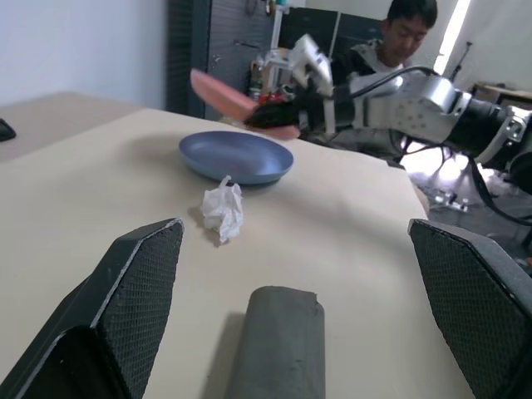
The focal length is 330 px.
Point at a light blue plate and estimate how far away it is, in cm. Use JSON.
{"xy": [235, 156], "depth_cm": 57.1}
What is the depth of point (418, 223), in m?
0.10
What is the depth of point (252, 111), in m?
0.47
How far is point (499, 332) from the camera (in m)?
0.06
